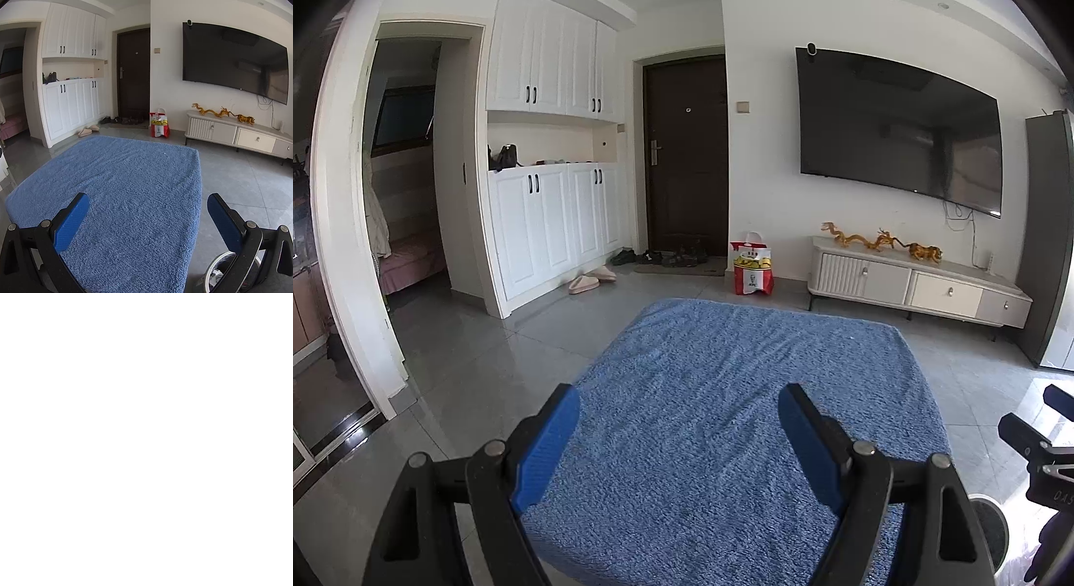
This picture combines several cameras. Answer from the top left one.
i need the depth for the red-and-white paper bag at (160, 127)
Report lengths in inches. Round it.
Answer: 72
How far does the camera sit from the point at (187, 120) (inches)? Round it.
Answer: 73
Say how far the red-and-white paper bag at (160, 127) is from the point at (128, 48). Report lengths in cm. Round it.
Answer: 189
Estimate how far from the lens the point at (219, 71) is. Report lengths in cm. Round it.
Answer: 137
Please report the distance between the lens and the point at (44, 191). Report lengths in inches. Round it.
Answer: 13
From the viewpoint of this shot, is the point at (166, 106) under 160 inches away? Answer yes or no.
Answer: yes
